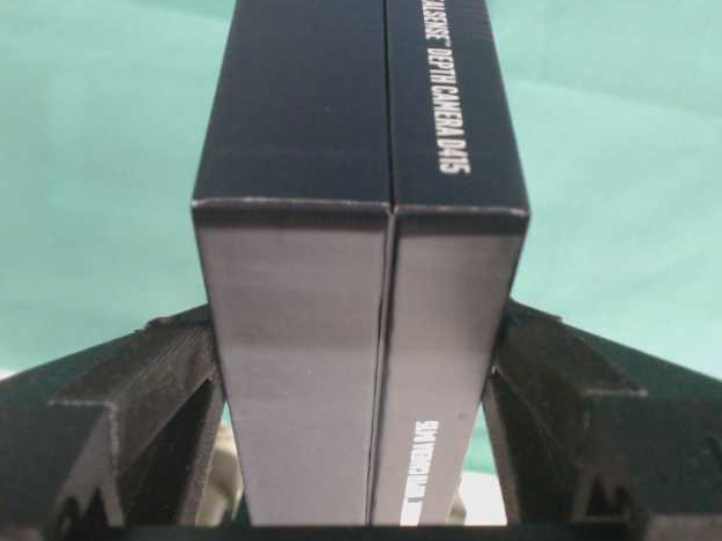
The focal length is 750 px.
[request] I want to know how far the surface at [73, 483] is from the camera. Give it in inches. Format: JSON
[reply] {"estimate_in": 3.3}
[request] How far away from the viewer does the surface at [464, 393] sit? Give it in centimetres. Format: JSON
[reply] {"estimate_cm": 13.4}
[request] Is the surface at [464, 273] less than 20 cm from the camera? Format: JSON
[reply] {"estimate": true}
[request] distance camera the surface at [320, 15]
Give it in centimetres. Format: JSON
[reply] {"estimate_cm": 13.2}
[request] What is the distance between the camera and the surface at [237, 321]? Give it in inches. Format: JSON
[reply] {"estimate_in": 4.5}
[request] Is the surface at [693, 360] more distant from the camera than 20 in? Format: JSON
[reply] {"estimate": false}
